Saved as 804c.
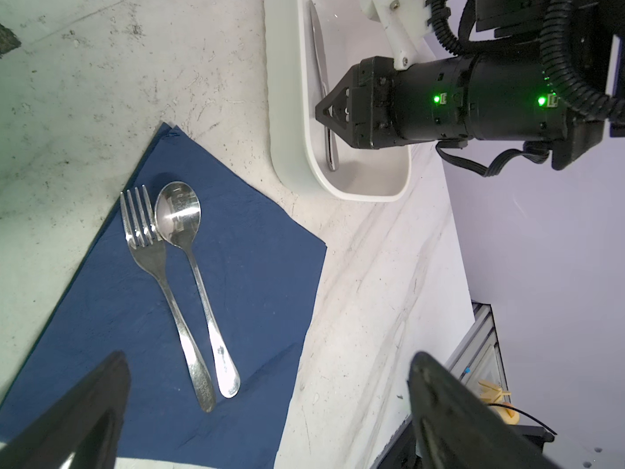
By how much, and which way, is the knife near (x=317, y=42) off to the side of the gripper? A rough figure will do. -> Right 6 cm
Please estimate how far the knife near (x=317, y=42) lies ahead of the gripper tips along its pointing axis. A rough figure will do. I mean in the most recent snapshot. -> 33 cm
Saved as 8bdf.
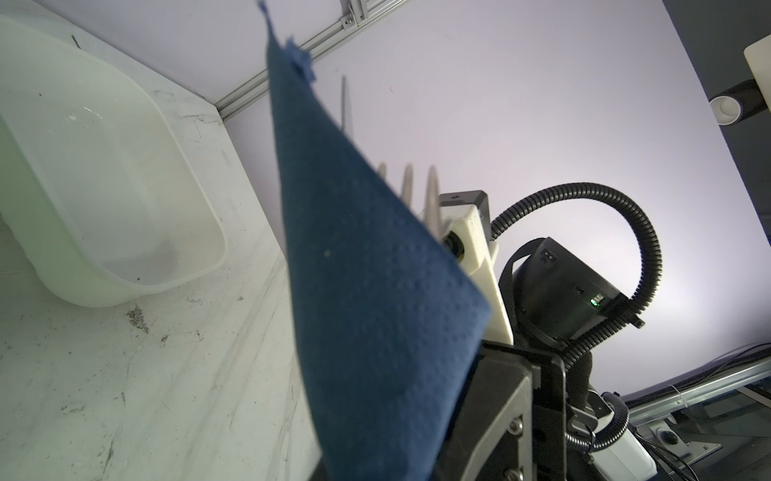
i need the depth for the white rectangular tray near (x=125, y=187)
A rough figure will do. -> 33 cm
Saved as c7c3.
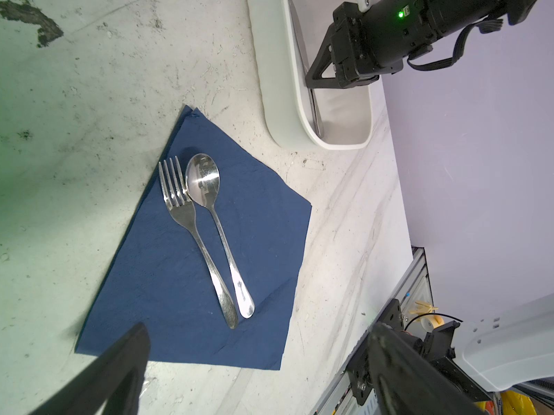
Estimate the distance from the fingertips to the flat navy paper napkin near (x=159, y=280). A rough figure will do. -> 13 cm
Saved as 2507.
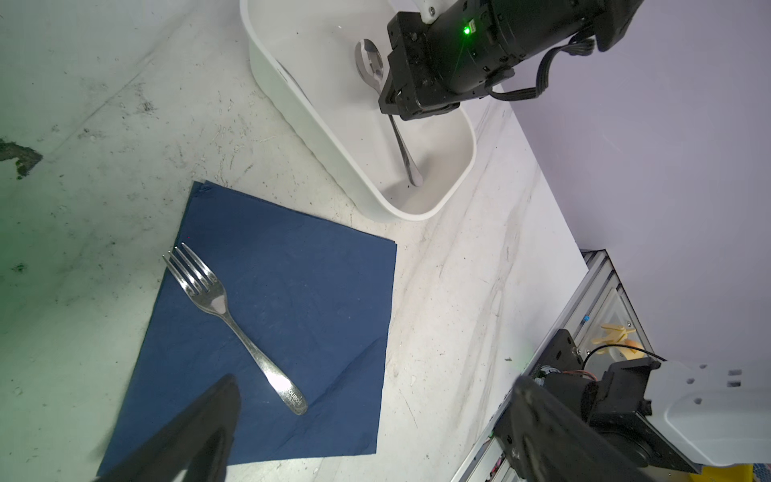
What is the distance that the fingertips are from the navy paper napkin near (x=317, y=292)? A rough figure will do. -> 18 cm
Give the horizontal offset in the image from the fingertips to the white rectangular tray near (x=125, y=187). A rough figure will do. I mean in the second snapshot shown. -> Left 31 cm
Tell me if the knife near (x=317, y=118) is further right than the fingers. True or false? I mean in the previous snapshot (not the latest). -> True
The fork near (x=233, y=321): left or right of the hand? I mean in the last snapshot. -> Left
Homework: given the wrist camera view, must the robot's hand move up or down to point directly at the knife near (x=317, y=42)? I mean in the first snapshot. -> Up
